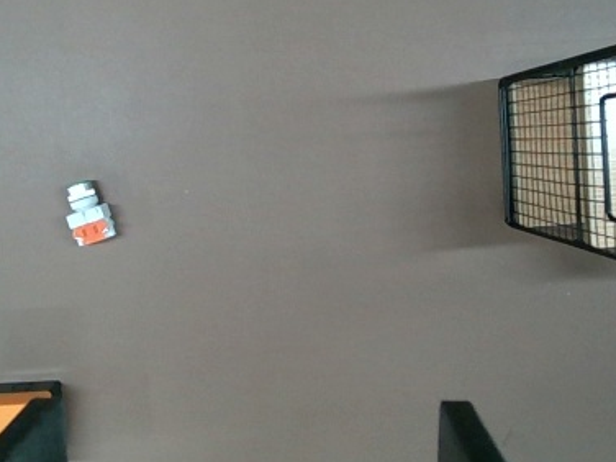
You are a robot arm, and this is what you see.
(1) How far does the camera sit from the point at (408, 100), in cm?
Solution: 66.2 cm
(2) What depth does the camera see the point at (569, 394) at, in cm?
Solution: 71.8 cm
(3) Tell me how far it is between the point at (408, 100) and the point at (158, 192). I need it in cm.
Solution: 27.9 cm
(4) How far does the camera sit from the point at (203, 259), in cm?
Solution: 67.2 cm
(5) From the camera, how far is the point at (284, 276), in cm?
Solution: 68.0 cm
